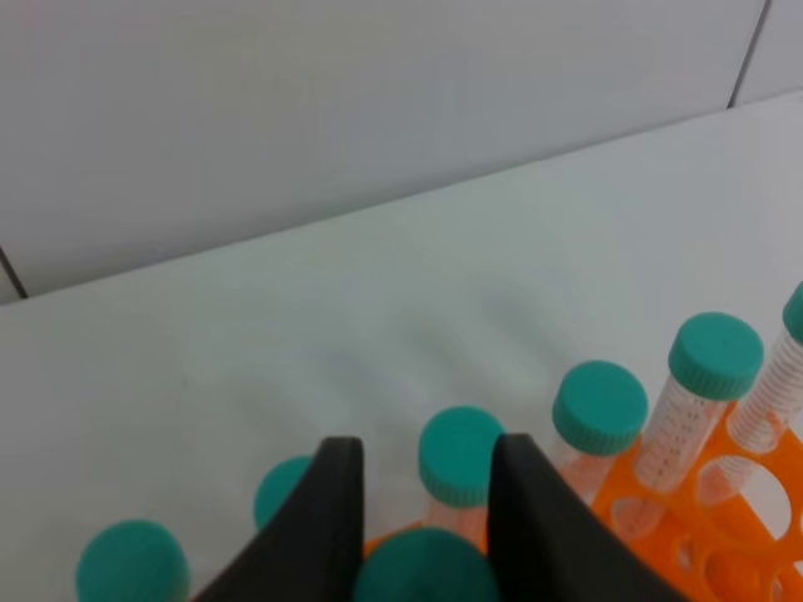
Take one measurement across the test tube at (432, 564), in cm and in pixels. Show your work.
True size ≈ 1.7 cm
Edges: (363, 564), (488, 564)
Size in pixels = 488 - 363 = 125 px
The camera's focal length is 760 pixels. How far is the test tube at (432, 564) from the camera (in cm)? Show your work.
Distance from the camera = focal length · true size / size in pixels = 760 · 1.7 / 125 = 10.3 cm
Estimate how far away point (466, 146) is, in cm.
39.9
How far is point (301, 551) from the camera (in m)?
0.087
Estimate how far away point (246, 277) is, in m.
0.350
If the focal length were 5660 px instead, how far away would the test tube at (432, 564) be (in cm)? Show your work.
Distance from the camera = focal length · true size / size in pixels = 5660 · 1.7 / 125 = 77.0 cm
